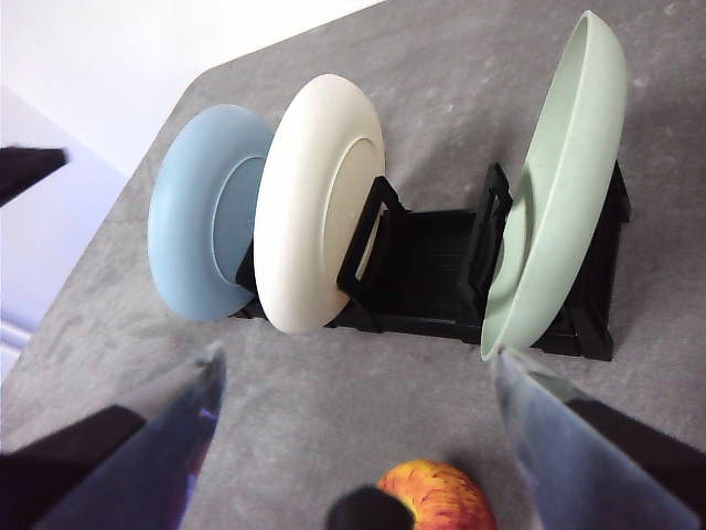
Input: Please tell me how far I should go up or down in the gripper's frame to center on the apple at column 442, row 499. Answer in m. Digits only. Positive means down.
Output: 0.141
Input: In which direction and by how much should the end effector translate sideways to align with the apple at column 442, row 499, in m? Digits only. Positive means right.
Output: 0.043
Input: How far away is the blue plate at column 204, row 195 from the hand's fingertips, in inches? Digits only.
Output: 11.6
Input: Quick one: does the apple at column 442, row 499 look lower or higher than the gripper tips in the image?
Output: lower
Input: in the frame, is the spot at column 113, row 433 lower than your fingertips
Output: yes
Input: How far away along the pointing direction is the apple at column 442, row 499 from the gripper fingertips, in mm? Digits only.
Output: 87
